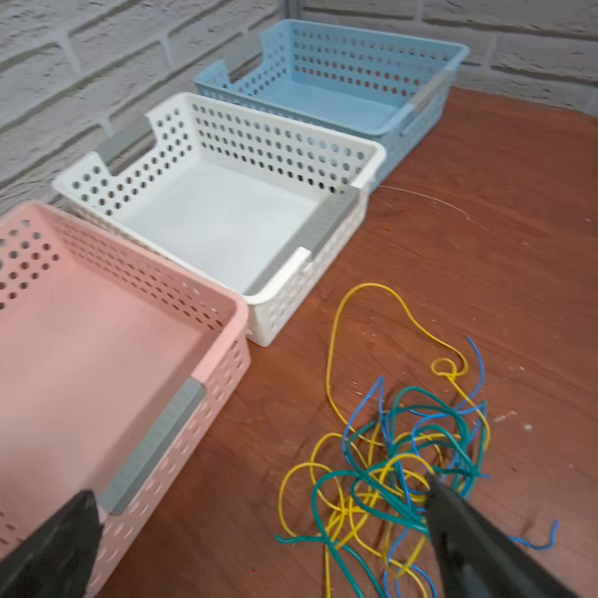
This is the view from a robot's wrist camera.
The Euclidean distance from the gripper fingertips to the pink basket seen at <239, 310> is 15 centimetres.
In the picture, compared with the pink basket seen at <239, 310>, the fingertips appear lower.
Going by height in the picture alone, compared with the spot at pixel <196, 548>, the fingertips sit higher.
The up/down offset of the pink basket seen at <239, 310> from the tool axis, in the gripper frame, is 2 centimetres down.
